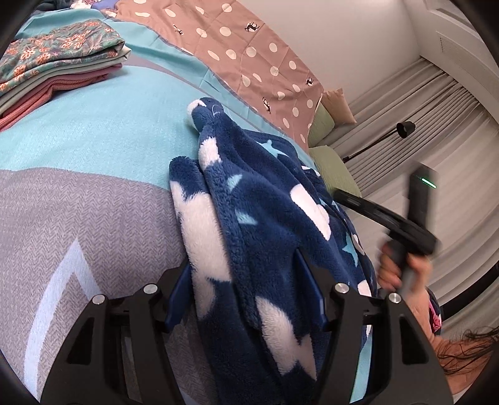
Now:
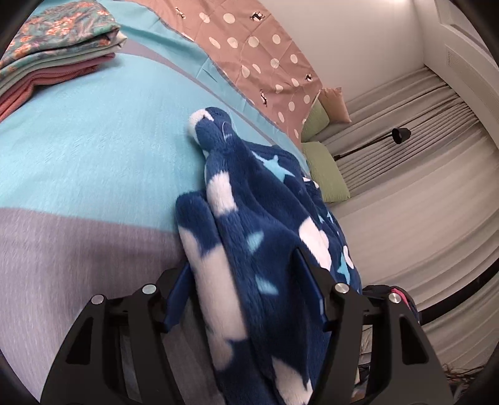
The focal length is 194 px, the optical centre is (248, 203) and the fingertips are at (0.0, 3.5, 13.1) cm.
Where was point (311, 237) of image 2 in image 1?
[304, 202]
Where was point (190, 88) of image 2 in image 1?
[190, 90]
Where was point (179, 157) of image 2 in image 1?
[178, 138]
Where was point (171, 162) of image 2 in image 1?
[172, 141]
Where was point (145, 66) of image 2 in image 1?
[149, 75]
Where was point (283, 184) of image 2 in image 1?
[275, 158]
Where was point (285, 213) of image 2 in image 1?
[274, 176]
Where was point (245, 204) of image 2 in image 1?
[230, 160]
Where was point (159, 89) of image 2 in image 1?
[162, 90]
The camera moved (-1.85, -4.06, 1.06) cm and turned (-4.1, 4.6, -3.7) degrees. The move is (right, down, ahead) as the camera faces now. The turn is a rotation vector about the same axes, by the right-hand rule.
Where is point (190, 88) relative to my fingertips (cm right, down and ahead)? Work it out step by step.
In image 1: (190, 90)
Lens distortion: too large to triangulate
Estimated depth ≈ 22.5 cm
Right of the camera ≈ -8.0 cm
Down from the camera ≈ -16.0 cm
From the fingertips = (right, down, depth) - fingertips = (-8.0, -16.0, 22.5) - (0.0, 3.5, 13.1) = (-8.0, -19.5, 9.4) cm
Is that point where the fingertips would close? no
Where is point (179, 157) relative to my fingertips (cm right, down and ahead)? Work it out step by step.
In image 1: (178, 138)
Lens distortion: too large to triangulate
Estimated depth ≈ 14.7 cm
Right of the camera ≈ -5.6 cm
Down from the camera ≈ -3.8 cm
From the fingertips = (right, down, depth) - fingertips = (-5.6, -3.8, 14.7) - (0.0, 3.5, 13.1) = (-5.6, -7.3, 1.6) cm
Is that point where the fingertips would close? no
